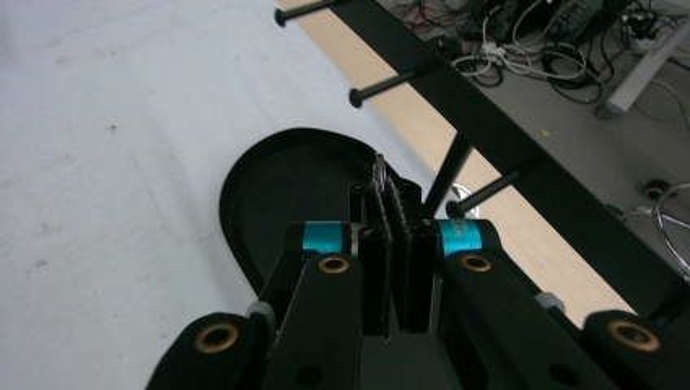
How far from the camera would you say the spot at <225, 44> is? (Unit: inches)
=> ~17.0 inches
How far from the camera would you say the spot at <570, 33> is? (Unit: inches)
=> ~54.4 inches
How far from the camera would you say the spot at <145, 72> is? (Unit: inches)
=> ~15.9 inches
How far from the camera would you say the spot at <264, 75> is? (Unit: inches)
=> ~16.1 inches
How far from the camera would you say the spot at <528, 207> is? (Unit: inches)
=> ~14.3 inches
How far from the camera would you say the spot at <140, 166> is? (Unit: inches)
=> ~13.6 inches
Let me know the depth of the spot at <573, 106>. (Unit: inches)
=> ~53.2 inches
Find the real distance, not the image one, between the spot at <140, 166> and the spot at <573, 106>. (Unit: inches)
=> ~59.4 inches
